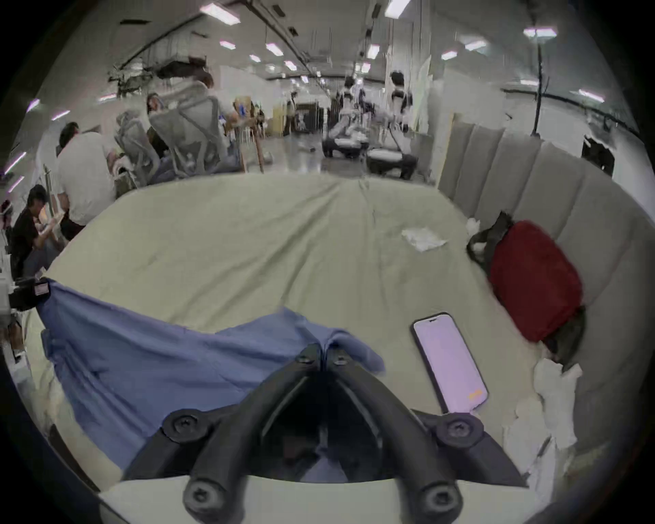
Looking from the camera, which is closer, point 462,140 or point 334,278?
point 334,278

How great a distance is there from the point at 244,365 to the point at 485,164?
0.791 m

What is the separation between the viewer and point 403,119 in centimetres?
205.0

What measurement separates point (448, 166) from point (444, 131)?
2.157m

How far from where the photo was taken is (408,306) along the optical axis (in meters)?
0.301

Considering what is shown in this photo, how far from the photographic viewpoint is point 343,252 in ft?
1.307

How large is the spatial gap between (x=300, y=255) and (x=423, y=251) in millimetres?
277

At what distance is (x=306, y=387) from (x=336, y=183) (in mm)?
746

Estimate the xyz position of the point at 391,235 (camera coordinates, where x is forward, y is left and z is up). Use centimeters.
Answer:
(45.7, -15.7, 6.6)

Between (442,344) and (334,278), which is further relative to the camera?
(334,278)

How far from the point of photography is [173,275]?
31.8 centimetres

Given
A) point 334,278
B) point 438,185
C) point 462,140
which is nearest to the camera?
point 334,278

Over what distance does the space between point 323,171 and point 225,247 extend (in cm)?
252.5

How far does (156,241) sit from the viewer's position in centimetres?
40.2

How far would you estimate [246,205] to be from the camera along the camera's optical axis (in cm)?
54.7

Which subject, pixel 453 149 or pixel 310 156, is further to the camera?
pixel 310 156

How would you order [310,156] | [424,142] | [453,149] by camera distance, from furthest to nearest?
[310,156] > [424,142] > [453,149]

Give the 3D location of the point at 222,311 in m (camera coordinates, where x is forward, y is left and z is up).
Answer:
(0.273, 0.167, -0.079)

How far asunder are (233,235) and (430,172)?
289.0 cm

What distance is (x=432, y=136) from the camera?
2.151 metres

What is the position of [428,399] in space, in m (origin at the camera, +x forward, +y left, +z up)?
(0.189, -0.131, -0.178)

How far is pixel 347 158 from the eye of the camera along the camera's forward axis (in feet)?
10.331

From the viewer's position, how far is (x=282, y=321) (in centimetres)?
24.7
